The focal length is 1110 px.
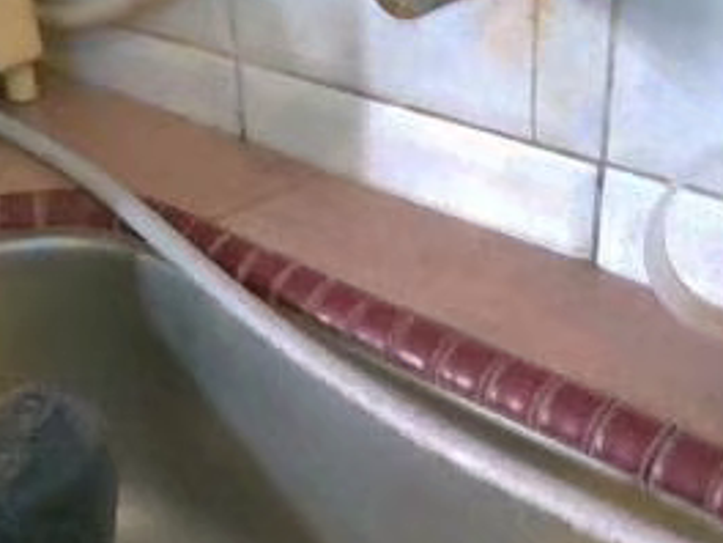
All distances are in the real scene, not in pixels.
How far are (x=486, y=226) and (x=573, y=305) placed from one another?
2.50 inches

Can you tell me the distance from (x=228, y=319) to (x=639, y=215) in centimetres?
14.6

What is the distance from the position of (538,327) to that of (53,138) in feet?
0.858

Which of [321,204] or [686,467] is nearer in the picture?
[686,467]

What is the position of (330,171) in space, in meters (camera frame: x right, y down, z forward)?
(-0.013, -0.040, 0.461)

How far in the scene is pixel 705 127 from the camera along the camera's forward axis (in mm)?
329

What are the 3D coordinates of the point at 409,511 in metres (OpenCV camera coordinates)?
(0.015, 0.078, 0.351)

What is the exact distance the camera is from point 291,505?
1.351ft

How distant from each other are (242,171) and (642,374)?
21.0 cm

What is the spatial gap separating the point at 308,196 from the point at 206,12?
0.101m

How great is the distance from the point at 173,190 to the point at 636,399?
0.222 meters

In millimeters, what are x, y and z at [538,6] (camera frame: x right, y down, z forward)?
(56, -83, 359)

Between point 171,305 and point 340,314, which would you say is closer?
point 340,314

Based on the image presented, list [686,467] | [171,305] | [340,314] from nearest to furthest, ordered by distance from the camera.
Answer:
[686,467] → [340,314] → [171,305]

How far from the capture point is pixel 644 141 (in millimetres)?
347

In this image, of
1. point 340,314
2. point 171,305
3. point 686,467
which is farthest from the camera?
point 171,305

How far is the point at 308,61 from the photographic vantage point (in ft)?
1.477

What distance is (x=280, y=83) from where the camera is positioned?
18.32 inches

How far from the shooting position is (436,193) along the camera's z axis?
0.420 m

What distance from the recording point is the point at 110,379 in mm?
452

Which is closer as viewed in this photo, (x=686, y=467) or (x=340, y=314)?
(x=686, y=467)

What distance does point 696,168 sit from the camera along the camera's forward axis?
33.6cm

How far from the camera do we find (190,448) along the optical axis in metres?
0.443
